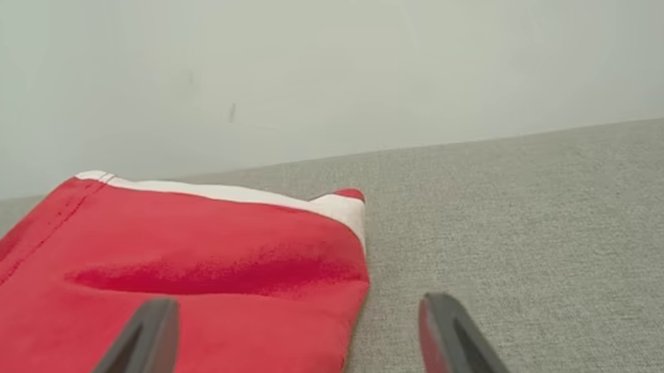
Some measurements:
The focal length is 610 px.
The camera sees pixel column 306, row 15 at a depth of 57.4 cm.
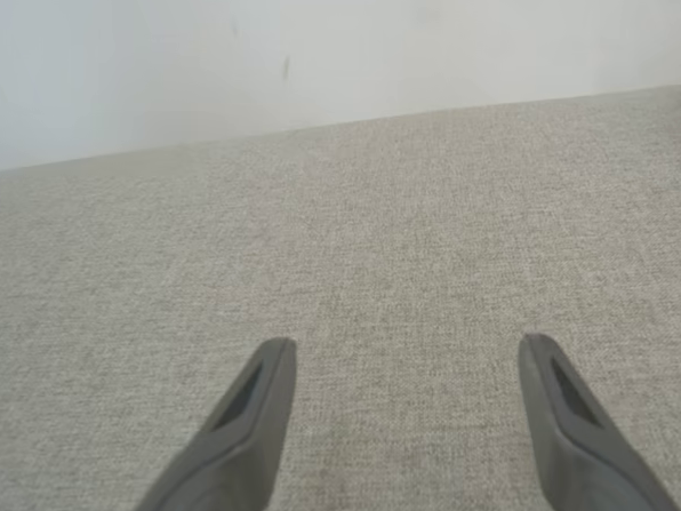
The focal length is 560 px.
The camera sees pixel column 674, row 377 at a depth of 12.5 cm.
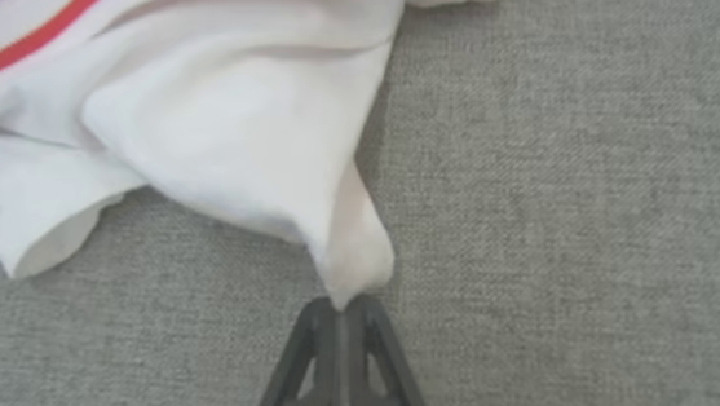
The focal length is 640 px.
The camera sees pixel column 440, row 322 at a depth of 10.6 cm.
